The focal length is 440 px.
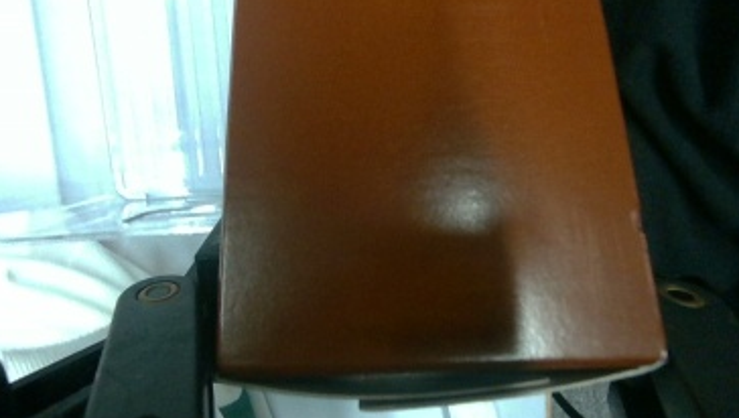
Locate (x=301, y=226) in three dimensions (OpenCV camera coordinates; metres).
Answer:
(-0.010, 0.003, 0.067)

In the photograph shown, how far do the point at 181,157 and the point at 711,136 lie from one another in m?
0.286

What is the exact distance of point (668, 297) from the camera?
77 millimetres

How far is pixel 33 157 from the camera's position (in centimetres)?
19.4

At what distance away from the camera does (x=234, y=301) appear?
0.066 meters

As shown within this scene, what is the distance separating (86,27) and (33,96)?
4.0 centimetres

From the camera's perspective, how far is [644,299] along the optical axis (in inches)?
2.63

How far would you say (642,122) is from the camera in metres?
0.271

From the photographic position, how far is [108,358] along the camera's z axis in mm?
63

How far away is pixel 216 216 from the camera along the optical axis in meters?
0.199

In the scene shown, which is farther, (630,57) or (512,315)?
(630,57)

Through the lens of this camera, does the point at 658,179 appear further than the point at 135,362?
Yes

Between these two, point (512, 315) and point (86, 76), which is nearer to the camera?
point (512, 315)

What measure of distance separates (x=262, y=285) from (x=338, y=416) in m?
0.170

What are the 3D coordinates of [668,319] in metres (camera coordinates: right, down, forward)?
(0.048, 0.018, 0.073)

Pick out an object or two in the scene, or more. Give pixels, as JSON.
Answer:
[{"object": "box", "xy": [429, 161]}]

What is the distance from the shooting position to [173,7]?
0.183 metres
